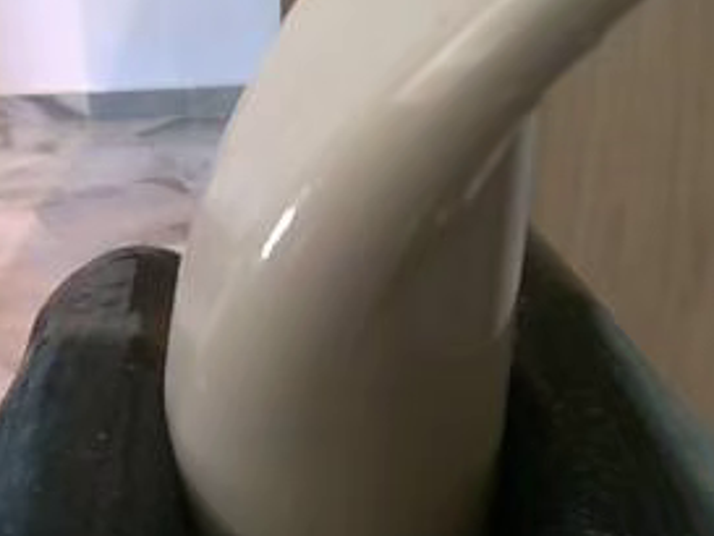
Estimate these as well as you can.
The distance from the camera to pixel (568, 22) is 4.0 inches.
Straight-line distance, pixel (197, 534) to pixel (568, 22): 2.4 inches.
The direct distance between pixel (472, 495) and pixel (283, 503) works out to 0.5 inches.
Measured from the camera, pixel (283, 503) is 2.5 inches away.
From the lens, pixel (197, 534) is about 2.5 inches away.
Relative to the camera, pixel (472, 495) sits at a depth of 2.6 inches.
